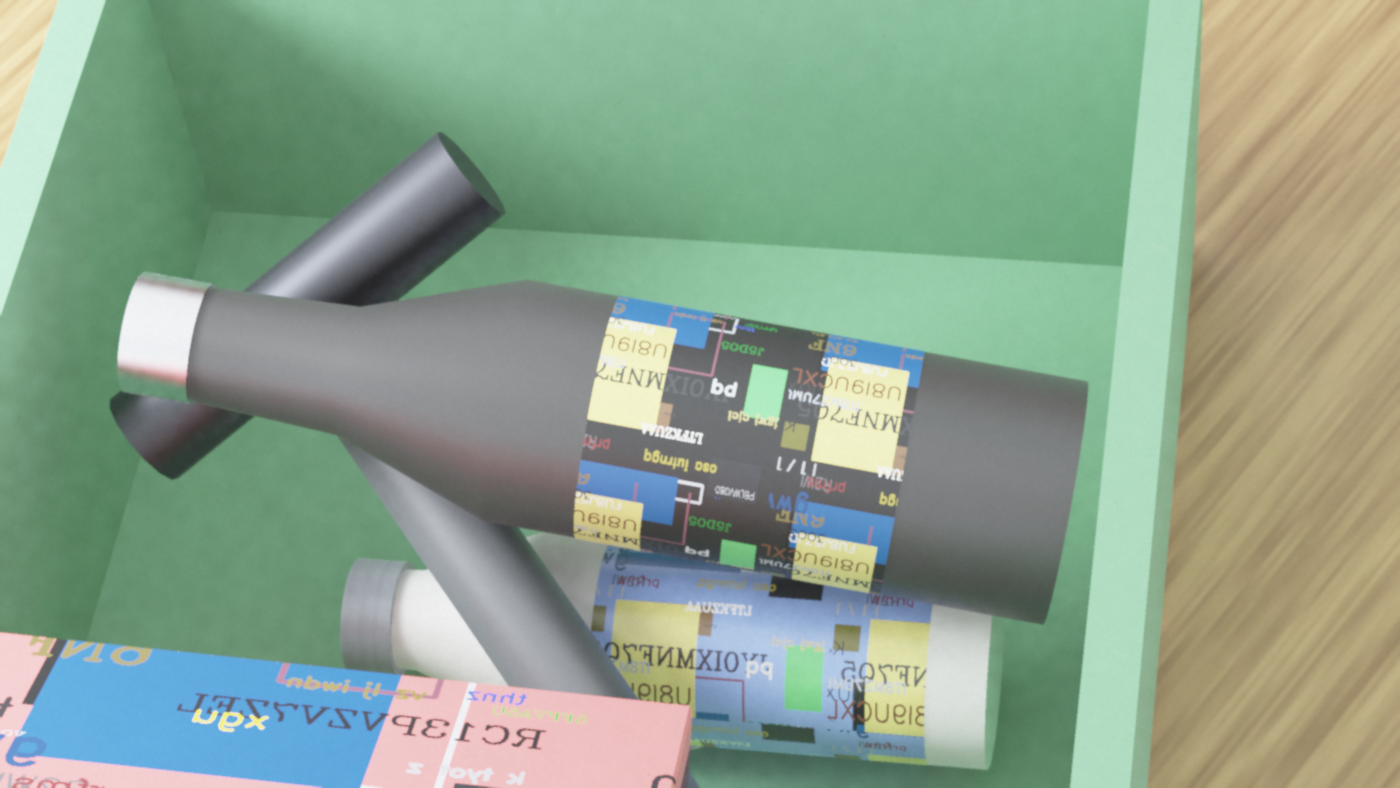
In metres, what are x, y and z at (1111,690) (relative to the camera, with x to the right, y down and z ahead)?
(0.091, 0.066, 0.787)

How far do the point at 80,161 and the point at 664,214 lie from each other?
0.176m

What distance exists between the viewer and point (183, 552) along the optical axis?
976mm

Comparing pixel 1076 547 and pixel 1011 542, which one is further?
pixel 1076 547

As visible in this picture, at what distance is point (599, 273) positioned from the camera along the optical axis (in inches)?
40.20

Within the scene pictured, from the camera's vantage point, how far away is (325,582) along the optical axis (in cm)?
96.5

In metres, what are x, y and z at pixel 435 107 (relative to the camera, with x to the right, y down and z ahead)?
(-0.074, -0.080, 0.994)

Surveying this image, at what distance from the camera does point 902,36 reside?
3.088ft

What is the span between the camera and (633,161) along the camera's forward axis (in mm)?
1000

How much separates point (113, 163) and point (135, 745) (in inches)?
8.60

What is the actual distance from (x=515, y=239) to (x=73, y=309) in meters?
0.151

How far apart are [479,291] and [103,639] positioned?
176mm

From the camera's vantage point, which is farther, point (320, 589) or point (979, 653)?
point (320, 589)

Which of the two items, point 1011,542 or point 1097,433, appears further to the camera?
point 1097,433

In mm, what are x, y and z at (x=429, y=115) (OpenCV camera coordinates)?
(-76, -78, 997)

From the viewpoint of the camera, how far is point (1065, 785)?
2.977ft

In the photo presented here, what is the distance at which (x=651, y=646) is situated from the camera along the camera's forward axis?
2.907 feet

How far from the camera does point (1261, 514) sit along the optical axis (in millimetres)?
956

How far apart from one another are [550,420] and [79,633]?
18.8cm

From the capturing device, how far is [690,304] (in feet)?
3.318

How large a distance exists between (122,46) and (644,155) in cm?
14.8
